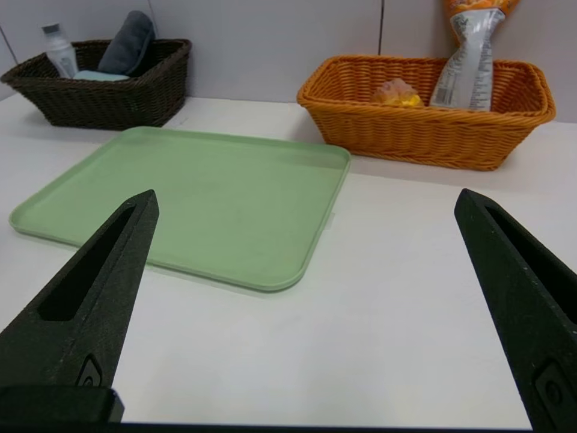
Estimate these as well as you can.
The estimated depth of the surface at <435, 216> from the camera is 17 inches.
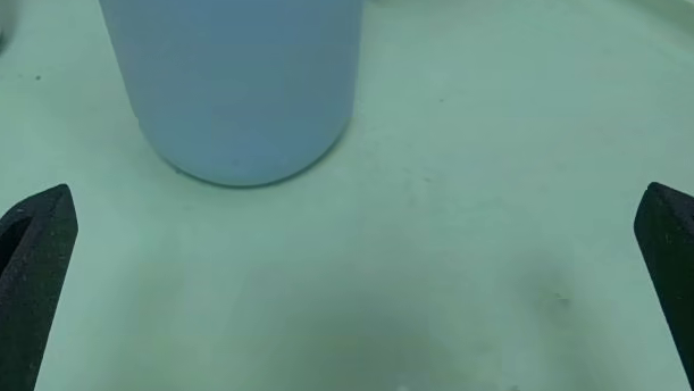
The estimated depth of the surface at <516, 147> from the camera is 9 inches.
